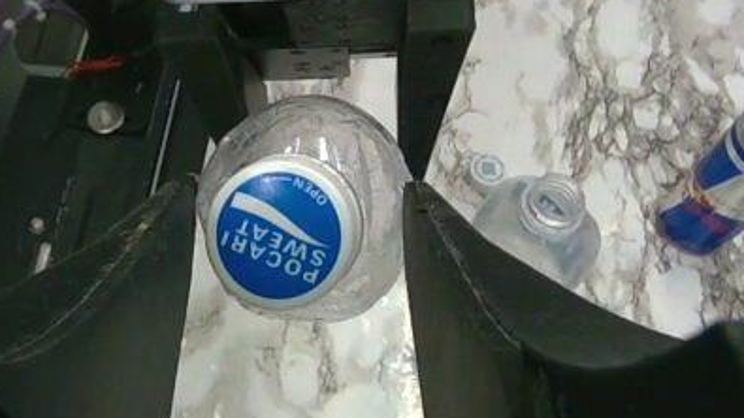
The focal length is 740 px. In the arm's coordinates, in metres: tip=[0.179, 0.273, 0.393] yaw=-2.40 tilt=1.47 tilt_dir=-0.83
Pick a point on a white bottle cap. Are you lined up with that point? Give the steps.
White bottle cap: pixel (287, 217)
Where the gripper would land if it went straight down: (296, 201)
Offset right in the picture ≈ -0.002 m
Offset up in the picture ≈ -0.006 m
Picture right, in the arm's axes = (cos(yaw), sin(yaw)) = (cos(-2.40), sin(-2.40)) = (-0.737, -0.675)
Picture up, in the arm's axes = (-sin(yaw), cos(yaw)) = (0.675, -0.737)
Move = offset right × picture right + offset up × picture up = -0.002 × (-0.737, -0.675) + (-0.006) × (0.675, -0.737) = (-0.003, 0.006) m
Goal = tip + move = (0.179, 0.273) + (-0.003, 0.006) = (0.176, 0.279) m
Distance to move = √((-0.003)² + 0.006²) = 0.007 m
Lined up (within 0.02 m)? 0.007 < 0.02, so yes
